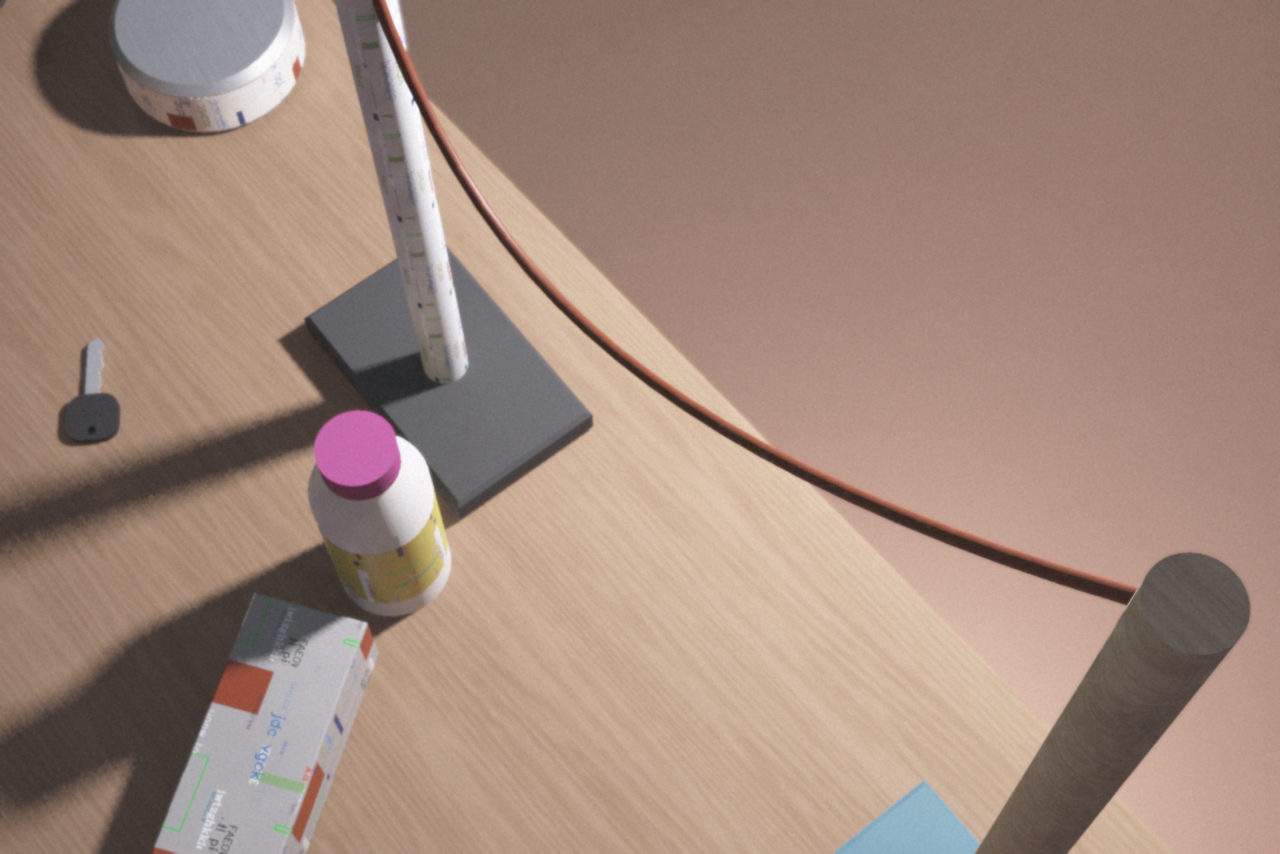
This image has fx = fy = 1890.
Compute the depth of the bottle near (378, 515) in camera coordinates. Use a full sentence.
Measured from the camera, the bottle near (378, 515) is 69.3 centimetres away.
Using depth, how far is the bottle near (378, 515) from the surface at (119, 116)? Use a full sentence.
From the bottle near (378, 515) to the surface at (119, 116) it is 29.6 centimetres.
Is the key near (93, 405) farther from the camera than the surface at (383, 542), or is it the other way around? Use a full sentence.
For the key near (93, 405) versus the surface at (383, 542), the deeper object is the key near (93, 405).
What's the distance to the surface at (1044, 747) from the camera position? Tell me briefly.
The depth of the surface at (1044, 747) is 45.7 centimetres.
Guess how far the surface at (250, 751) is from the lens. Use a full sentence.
The camera is separated from the surface at (250, 751) by 70.9 centimetres.
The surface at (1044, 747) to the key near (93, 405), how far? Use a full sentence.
As the crow flies, the surface at (1044, 747) to the key near (93, 405) is 49.2 centimetres.
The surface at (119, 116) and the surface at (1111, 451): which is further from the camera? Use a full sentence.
Ranking the surface at (119, 116) and the surface at (1111, 451) by depth, the farther comes out as the surface at (1111, 451).
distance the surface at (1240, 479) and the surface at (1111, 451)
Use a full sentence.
The direct distance between the surface at (1240, 479) and the surface at (1111, 451) works out to 10.1 centimetres.
